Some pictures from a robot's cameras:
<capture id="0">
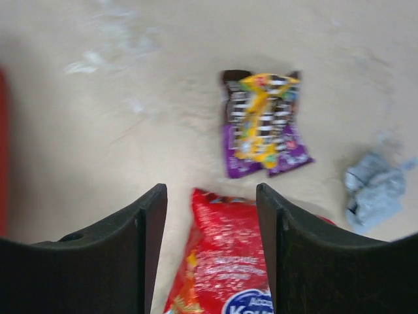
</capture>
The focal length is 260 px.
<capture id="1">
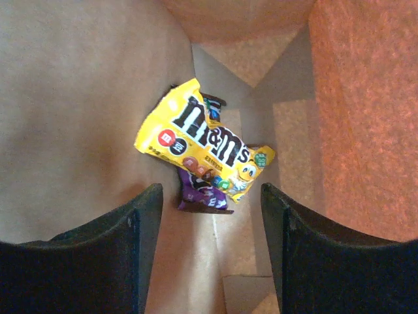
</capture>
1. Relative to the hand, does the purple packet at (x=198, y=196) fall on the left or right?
left
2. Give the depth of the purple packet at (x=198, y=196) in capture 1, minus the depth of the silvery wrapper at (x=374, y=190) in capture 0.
-0.117 m
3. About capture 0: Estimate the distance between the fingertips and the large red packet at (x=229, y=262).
0.178 m
